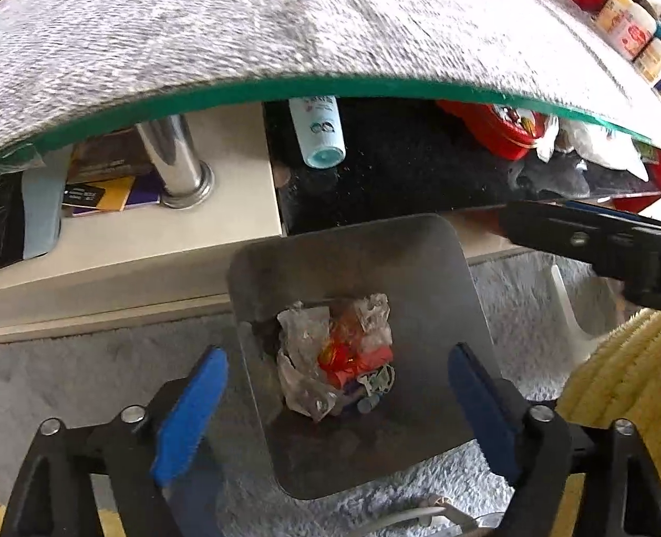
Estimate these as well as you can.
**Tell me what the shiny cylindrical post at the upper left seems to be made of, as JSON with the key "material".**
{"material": "metal"}

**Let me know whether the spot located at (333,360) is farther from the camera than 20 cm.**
Yes

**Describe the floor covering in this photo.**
The floor is covered with a grey, fluffy-looking carpet or rug.

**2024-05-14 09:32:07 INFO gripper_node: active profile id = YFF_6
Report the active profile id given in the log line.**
The active profile id is YFF_6.

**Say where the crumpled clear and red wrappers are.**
The crumpled wrappers are inside the dark grey bin.

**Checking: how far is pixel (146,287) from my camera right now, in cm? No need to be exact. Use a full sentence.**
Pixel (146,287) lies at roughly 29 cm from the camera.

